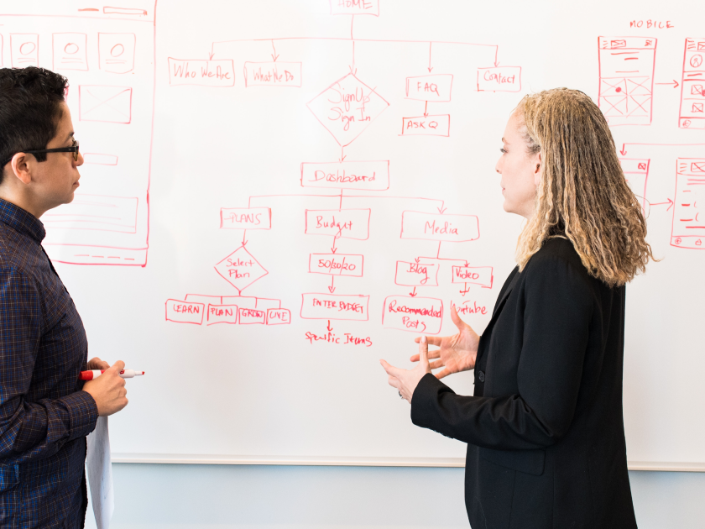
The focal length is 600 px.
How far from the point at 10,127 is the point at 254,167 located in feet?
2.76

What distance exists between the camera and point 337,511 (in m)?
2.13

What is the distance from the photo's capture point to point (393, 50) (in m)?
1.96

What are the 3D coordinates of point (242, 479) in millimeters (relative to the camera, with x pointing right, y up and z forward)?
(-389, -763, 2126)

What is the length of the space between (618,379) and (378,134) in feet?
3.59

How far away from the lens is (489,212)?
1.99 m

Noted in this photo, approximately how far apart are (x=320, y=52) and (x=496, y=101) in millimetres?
605

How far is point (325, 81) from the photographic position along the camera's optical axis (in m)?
1.98

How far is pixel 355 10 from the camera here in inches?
76.9

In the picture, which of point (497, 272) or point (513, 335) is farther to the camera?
point (497, 272)

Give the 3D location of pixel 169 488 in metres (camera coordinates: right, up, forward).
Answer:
(-0.64, -0.79, 2.13)

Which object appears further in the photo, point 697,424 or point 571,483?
point 697,424

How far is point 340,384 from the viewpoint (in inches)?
81.0

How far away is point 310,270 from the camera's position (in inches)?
79.8

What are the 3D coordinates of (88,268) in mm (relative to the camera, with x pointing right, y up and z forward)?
(-888, -13, 2044)

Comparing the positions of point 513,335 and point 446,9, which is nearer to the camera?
point 513,335

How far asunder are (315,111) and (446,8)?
543 millimetres

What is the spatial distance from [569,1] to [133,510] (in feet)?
7.55

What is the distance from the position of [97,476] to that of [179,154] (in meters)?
1.02

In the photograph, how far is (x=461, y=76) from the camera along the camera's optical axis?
6.43ft

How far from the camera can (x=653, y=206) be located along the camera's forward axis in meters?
1.96
